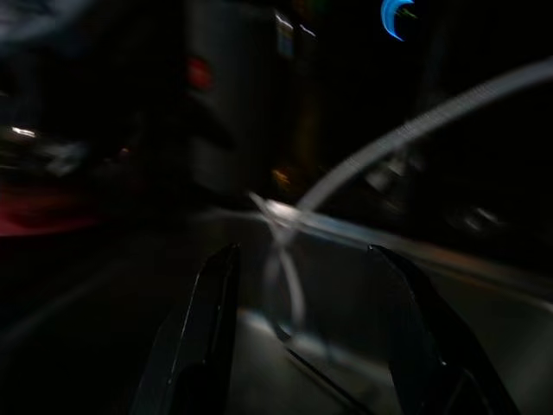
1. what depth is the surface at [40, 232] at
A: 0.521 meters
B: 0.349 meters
B
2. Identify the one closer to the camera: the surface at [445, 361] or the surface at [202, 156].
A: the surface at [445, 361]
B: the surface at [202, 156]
A
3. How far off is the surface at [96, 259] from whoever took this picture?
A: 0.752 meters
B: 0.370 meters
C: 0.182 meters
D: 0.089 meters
B
